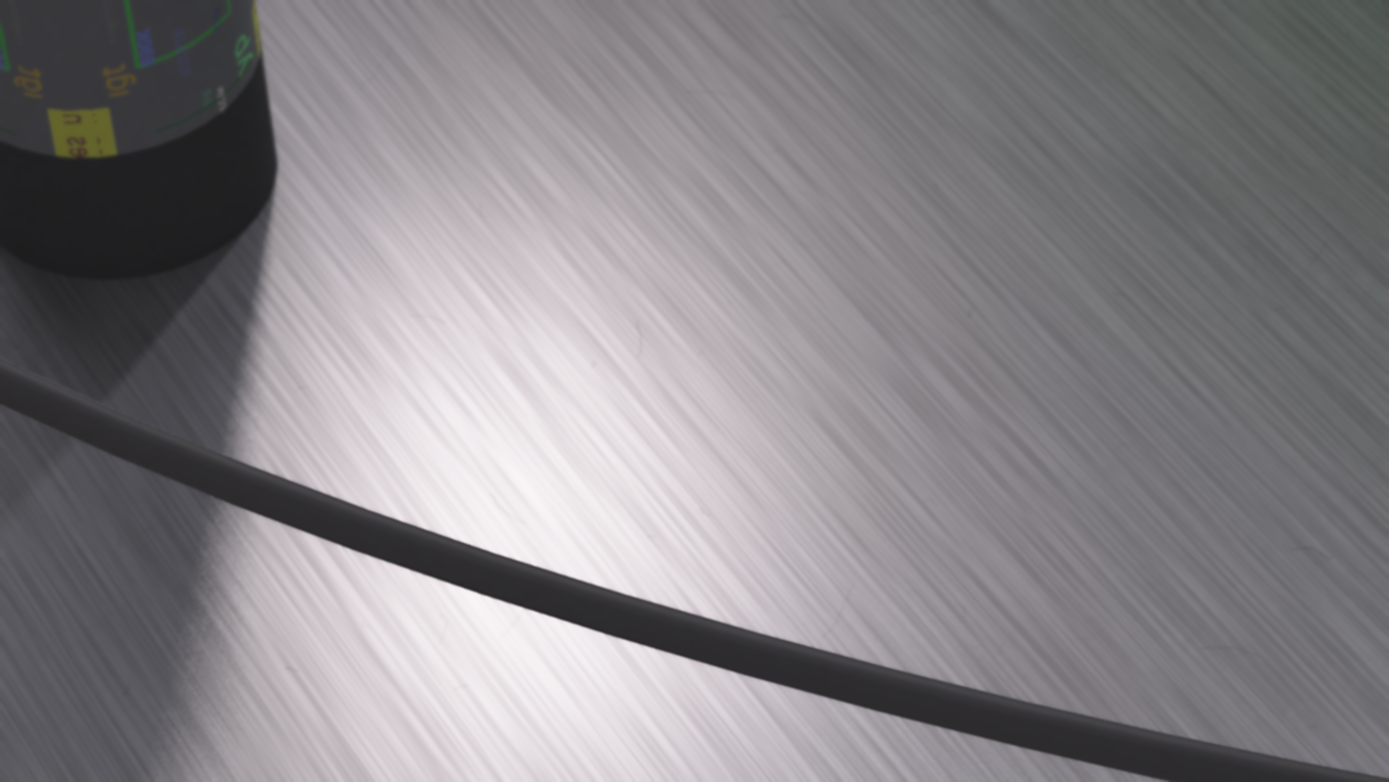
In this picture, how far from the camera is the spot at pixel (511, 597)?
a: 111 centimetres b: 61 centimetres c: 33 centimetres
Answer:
b
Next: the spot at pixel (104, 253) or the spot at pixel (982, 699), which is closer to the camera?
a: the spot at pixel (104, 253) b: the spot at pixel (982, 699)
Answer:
b
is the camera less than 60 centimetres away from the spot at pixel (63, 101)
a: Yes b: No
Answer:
b
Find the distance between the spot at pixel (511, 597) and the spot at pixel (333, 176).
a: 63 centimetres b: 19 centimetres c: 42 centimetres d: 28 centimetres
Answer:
c
